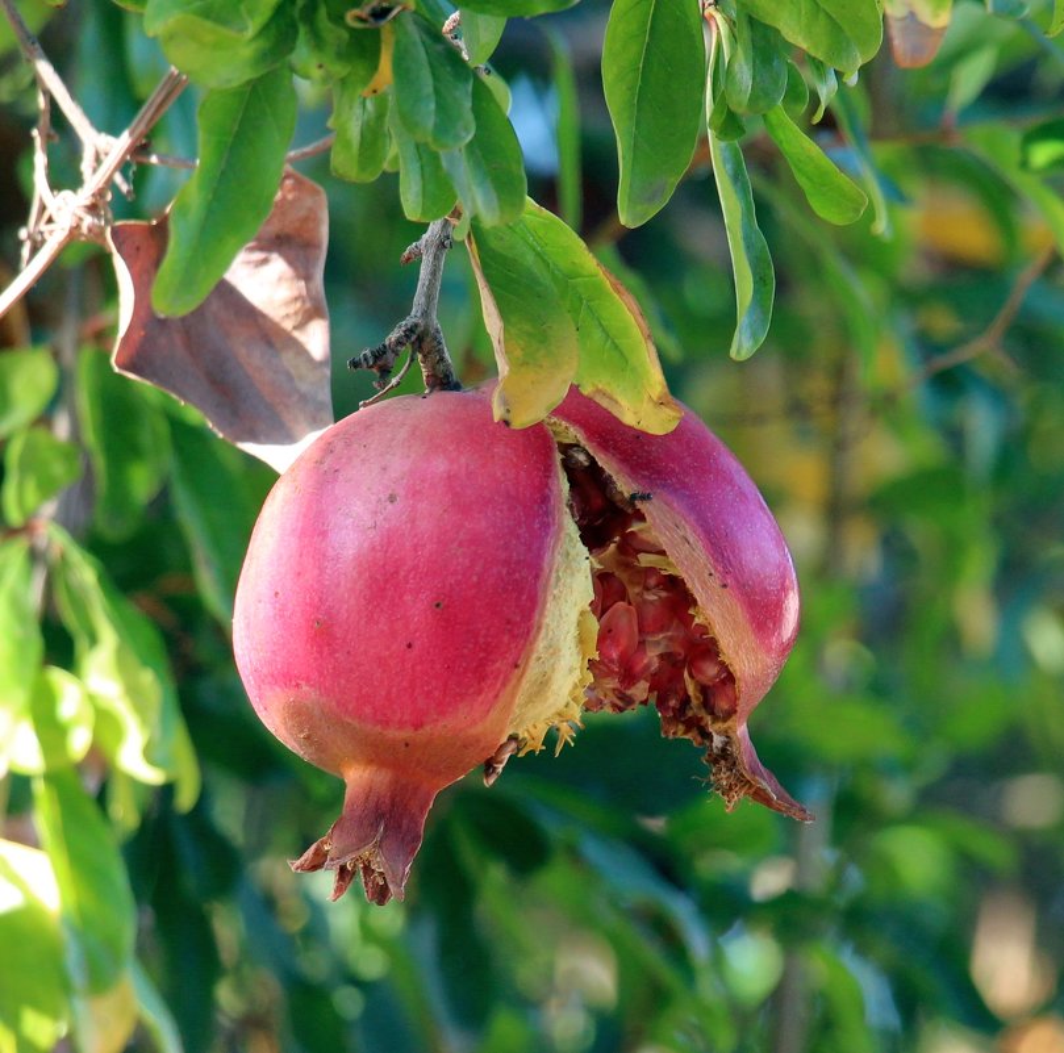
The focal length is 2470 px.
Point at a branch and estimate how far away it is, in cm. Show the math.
Pixel: (418, 321)
Edges: (391, 389), (441, 220)
Size in the image = √((441 − 391)² + (389 − 220)²) = 176 px
Real size ≈ 3.0 cm
Depth = focal length × real size / size in the image = 2470 × 3.0 / 176 = 42.1 cm
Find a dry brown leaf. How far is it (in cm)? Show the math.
Pixel: (240, 327)
Edges: (266, 462), (284, 175)
Size in the image = √((284 − 266)² + (462 − 175)²) = 288 px
Real size ≈ 5.5 cm
Depth = focal length × real size / size in the image = 2470 × 5.5 / 288 = 47.2 cm
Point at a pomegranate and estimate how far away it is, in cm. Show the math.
Pixel: (501, 606)
Edges: (237, 654), (785, 555)
Size in the image = √((785 − 237)² + (654 − 555)²) = 557 px
Real size ≈ 9.1 cm
Depth = focal length × real size / size in the image = 2470 × 9.1 / 557 = 40.4 cm
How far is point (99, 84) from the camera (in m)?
0.674
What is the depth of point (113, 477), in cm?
63.6
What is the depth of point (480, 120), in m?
0.401
